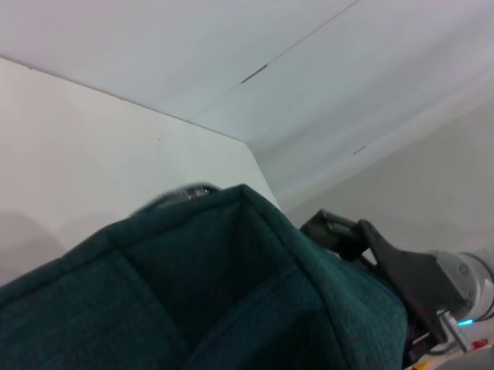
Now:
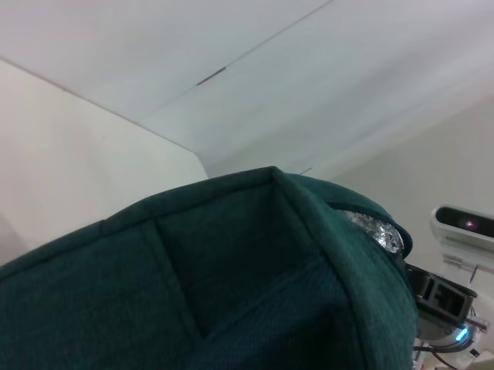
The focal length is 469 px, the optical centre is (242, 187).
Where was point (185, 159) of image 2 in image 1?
[235, 149]
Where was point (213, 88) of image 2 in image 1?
[256, 84]
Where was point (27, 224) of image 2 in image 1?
[95, 224]
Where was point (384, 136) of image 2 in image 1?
[440, 112]
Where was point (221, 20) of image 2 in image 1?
[259, 25]
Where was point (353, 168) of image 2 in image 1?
[408, 144]
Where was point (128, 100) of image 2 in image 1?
[178, 101]
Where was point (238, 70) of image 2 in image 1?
[279, 66]
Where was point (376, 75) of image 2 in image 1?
[423, 56]
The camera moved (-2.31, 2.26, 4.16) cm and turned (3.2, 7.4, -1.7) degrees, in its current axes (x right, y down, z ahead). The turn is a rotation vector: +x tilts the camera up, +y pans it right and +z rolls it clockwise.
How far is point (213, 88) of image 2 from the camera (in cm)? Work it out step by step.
In image 1: (256, 84)
Lens distortion: small
Without the rotation = (256, 84) rotated by (-3.2, -7.4, 1.7) degrees = (198, 110)
Shift in y = 110 - 88 = 22 px
Pixels from centre = 110 - 187 = -77 px
Depth = (focal length × move down - pixels from centre × move ahead) / shift = (469 × 2.26 - (-77) × 4.16) / 22 = (1059.94 - (-320.32)) / 22 = 1380.26 / 22 = 62.7 cm
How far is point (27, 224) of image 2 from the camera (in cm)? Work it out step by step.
In image 1: (95, 224)
Lens distortion: small
Without the rotation = (95, 224) rotated by (-3.2, -7.4, 1.7) degrees = (23, 248)
Shift in y = 248 - 224 = 24 px
Pixels from centre = 248 - 187 = 61 px
Depth = (focal length × move down - pixels from centre × move ahead) / shift = (469 × 2.26 - 61 × 4.16) / 24 = (1059.94 - 253.76) / 24 = 806.18 / 24 = 33.6 cm
